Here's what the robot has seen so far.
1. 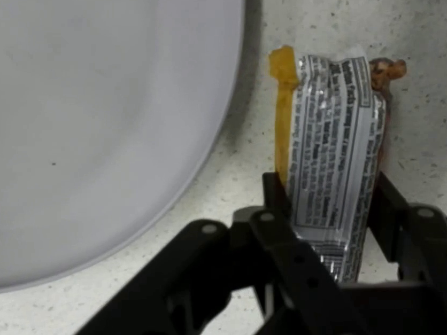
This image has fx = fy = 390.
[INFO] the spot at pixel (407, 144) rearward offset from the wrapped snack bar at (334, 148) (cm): 5.6
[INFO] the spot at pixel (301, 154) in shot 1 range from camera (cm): 14.2
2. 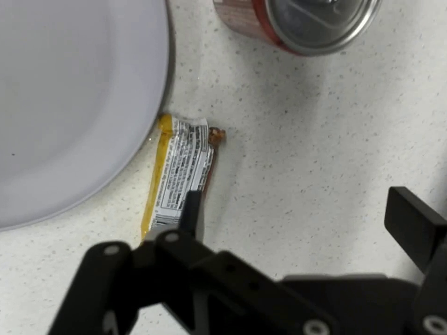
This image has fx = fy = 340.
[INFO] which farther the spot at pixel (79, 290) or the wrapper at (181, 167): wrapper at (181, 167)
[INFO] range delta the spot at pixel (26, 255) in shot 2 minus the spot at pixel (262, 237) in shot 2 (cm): -5.2
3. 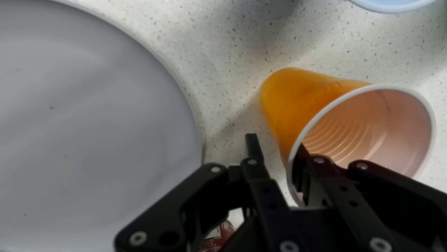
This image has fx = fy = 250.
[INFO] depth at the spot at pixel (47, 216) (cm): 26.2
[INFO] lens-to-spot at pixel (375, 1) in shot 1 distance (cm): 16.2
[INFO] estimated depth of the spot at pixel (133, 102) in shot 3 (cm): 22.6
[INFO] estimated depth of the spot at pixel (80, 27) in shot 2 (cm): 21.1
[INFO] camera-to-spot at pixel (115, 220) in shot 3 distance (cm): 27.8
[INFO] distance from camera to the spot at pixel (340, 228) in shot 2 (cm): 34.9
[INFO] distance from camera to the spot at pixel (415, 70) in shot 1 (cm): 17.6
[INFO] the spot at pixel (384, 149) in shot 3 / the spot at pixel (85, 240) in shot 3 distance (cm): 30.5
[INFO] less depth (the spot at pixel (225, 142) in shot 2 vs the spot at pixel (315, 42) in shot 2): spot at pixel (315, 42) in shot 2
